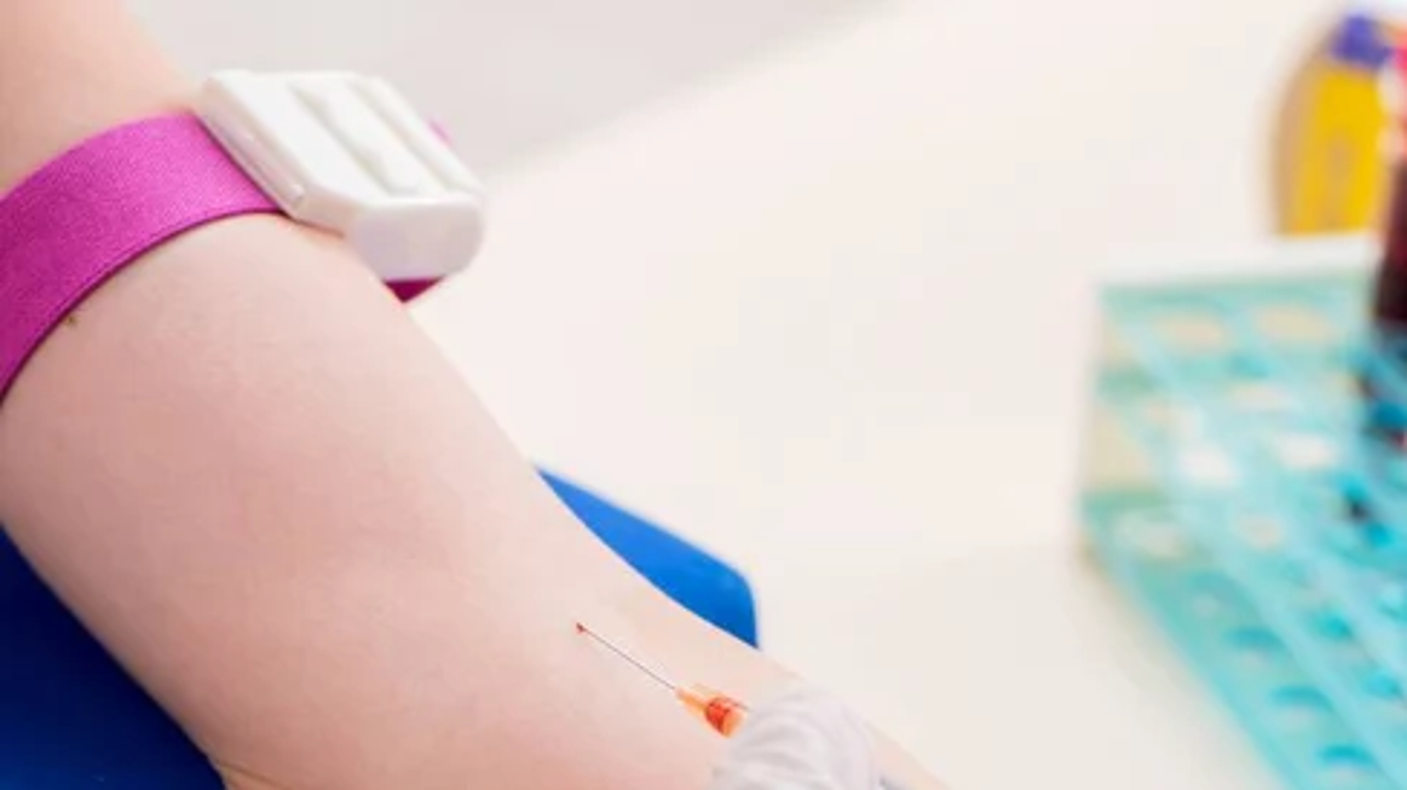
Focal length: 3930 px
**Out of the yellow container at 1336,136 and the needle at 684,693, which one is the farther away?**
The yellow container is further away.

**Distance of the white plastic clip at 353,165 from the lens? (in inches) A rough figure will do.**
Estimated at 27 in.

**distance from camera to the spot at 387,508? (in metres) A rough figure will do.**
Depth: 0.64 m.

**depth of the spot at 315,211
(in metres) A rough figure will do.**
I'd estimate 0.67 m.

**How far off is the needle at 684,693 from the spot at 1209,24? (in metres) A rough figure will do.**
Close to 0.68 m.

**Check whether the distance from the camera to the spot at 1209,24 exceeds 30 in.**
Yes.

